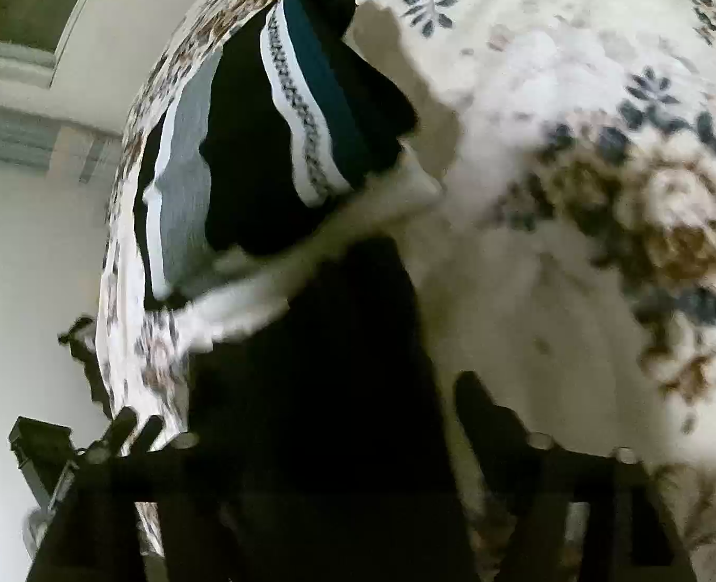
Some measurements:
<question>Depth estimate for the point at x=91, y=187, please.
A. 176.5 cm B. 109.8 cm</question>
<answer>B.</answer>
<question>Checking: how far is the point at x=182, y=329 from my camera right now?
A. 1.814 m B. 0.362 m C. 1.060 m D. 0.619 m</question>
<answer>B.</answer>
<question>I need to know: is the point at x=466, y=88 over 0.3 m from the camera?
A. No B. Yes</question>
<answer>A.</answer>
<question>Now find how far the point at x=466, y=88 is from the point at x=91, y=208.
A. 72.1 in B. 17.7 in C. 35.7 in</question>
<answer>A.</answer>
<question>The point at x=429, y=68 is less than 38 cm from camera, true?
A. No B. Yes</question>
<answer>B.</answer>
